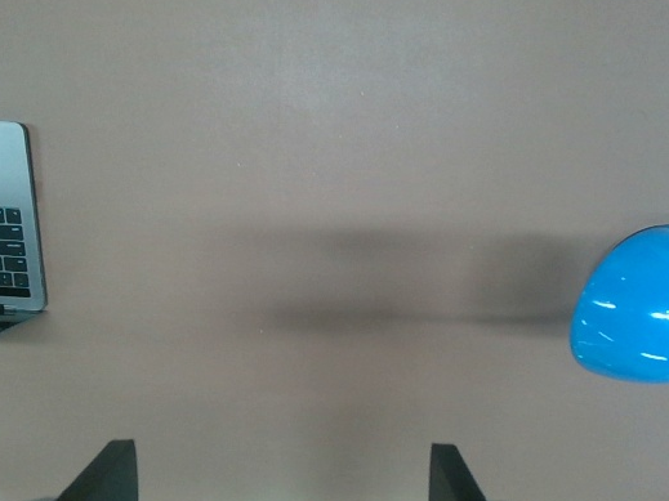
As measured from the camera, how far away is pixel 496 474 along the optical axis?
24.42 inches

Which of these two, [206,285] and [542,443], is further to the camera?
[542,443]

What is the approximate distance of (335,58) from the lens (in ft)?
1.68

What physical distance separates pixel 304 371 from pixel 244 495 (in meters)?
0.20

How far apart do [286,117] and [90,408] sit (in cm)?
42.8

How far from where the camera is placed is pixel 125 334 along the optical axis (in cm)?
57.9

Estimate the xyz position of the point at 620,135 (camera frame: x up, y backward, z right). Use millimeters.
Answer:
(118, -526, 296)

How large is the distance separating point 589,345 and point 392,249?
246mm

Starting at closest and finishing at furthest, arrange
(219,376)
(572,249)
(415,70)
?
(415,70) < (572,249) < (219,376)

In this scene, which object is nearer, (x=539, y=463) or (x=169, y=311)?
(x=169, y=311)

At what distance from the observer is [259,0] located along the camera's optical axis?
19.65 inches

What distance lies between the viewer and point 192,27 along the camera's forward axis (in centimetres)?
50.5

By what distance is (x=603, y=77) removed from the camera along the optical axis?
51.4 cm

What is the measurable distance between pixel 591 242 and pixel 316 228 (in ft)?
0.99

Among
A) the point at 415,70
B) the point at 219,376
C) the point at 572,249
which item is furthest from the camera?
the point at 219,376

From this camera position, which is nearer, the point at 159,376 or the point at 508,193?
the point at 508,193

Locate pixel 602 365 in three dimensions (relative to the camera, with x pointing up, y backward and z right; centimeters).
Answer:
(-8.1, -35.0, 18.9)

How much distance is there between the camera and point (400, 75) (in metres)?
0.51

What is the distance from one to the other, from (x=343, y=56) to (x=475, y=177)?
0.607ft

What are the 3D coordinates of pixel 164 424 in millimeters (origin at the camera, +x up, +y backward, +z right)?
(-218, -607, -213)

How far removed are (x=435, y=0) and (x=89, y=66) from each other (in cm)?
35.5

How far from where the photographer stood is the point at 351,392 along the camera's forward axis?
1.952ft

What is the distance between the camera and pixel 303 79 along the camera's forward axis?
51.5 centimetres
